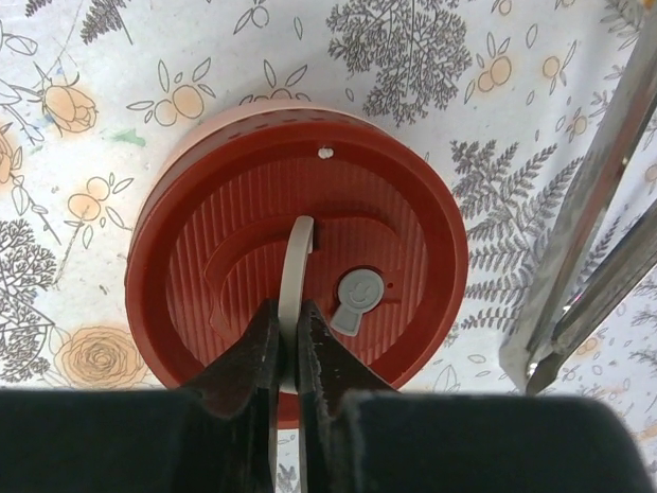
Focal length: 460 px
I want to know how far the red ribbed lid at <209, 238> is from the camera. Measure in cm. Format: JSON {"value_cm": 13.4}
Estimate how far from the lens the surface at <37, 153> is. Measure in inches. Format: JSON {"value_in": 6.6}
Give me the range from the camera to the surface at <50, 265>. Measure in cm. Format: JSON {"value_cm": 18.7}
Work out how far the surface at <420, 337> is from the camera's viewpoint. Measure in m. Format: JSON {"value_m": 0.168}
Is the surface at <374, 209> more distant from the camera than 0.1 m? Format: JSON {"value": true}
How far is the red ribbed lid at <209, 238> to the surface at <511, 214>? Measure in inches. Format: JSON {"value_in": 6.4}
